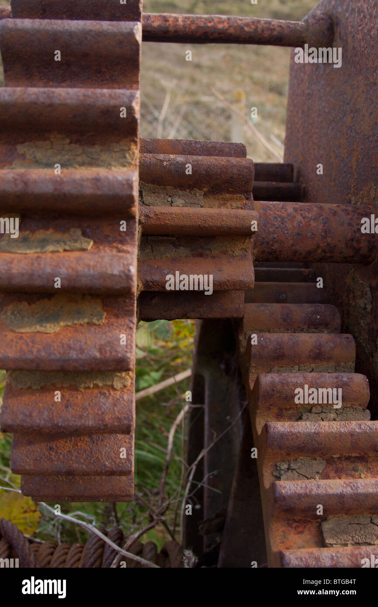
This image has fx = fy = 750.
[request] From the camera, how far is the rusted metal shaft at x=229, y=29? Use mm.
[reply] 723
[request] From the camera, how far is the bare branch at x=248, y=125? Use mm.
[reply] 1409
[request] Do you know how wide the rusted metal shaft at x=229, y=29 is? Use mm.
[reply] 25
